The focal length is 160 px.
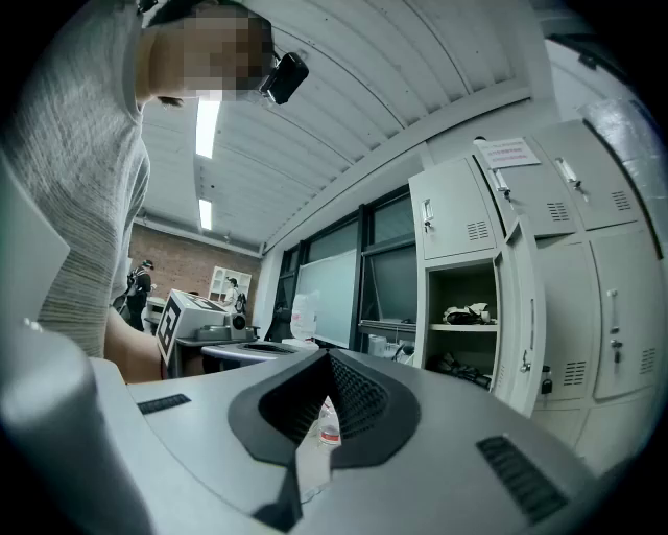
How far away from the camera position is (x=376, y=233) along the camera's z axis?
2.045 m

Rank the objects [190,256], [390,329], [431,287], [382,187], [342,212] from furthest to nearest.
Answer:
[190,256]
[342,212]
[382,187]
[390,329]
[431,287]

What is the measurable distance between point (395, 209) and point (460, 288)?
1.491 meters

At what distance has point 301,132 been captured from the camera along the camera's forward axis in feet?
4.475

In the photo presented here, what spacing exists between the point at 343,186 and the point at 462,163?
172.6cm

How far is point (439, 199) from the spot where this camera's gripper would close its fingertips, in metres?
0.709

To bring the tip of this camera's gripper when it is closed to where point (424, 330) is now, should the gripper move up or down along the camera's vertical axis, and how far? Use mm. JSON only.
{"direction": "down", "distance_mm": 158}

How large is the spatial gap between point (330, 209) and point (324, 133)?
1.098 m

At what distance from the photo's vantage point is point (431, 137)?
3.647ft

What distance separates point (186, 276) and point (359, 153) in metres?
4.767

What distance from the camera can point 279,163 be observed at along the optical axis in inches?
71.22

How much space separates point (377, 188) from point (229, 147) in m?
1.997

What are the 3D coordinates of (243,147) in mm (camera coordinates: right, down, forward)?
(-1127, -1549, 1525)

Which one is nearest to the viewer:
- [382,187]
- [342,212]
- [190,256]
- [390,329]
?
[390,329]

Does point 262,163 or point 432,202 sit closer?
point 432,202

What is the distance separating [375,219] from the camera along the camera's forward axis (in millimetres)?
2121

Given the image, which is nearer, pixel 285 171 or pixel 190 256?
pixel 285 171

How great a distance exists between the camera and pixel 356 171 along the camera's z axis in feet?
5.912

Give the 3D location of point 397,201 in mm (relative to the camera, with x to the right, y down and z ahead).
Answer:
(839, -907, 1870)

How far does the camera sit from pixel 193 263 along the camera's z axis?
3410 mm

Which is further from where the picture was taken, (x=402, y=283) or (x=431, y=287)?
(x=402, y=283)

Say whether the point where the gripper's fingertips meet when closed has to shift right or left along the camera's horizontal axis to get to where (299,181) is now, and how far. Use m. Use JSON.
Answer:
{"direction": "left", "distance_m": 0.501}

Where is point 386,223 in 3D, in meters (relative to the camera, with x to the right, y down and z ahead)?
(0.702, -0.619, 1.943)

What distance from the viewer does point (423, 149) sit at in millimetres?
1179

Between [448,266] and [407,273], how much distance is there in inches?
43.47

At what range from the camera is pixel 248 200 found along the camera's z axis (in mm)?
2563

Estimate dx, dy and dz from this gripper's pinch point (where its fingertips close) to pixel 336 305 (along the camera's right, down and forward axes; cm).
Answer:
(5.8, 43.9, 205.4)
